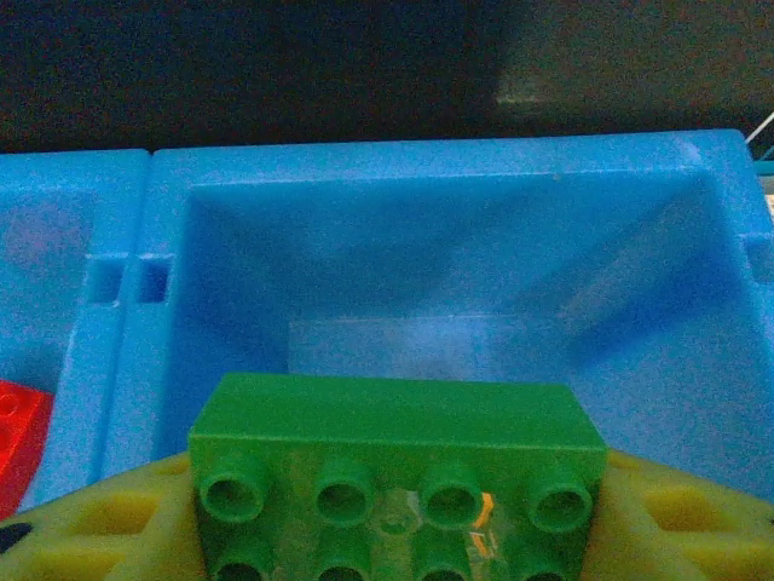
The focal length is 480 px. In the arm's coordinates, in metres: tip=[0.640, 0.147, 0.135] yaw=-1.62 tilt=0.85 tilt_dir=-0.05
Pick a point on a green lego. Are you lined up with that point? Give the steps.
Green lego: at (331, 478)
Spot straight below the gripper: (395, 471)
Offset right in the picture ≈ -0.009 m
Offset up in the picture ≈ -0.002 m
Picture right, in the arm's axes = (cos(yaw), sin(yaw)) = (cos(-1.62), sin(-1.62)) = (-0.049, -0.999)
Picture up, in the arm's axes = (-sin(yaw), cos(yaw)) = (0.999, -0.049)
Move = offset right * picture right + offset up * picture up = -0.009 * (-0.049, -0.999) + (-0.002) * (0.999, -0.049) = (-0.002, 0.009) m
Goal = tip + move = (0.640, 0.147) + (-0.002, 0.009) = (0.638, 0.156) m
Distance to move = sqrt((-0.002)^2 + 0.009^2) = 0.009 m
Lined up (within 0.02 m)? 0.009 < 0.02, so yes
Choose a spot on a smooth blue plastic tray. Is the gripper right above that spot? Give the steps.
Smooth blue plastic tray: at (600, 265)
Spot straight below the gripper: (395, 471)
Offset right in the picture ≈ 0.072 m
Offset up in the picture ≈ 0.068 m
Picture right, in the arm's axes = (cos(yaw), sin(yaw)) = (cos(-1.62), sin(-1.62)) = (-0.049, -0.999)
Picture up, in the arm's axes = (-sin(yaw), cos(yaw)) = (0.999, -0.049)
Move = offset right * picture right + offset up * picture up = 0.072 * (-0.049, -0.999) + 0.068 * (0.999, -0.049) = (0.064, -0.075) m
Goal = tip + move = (0.640, 0.147) + (0.064, -0.075) = (0.704, 0.072) m
Distance to move = sqrt(0.064^2 + (-0.075)^2) = 0.099 m
Lined up (within 0.02 m)? 0.099 >= 0.02, so no
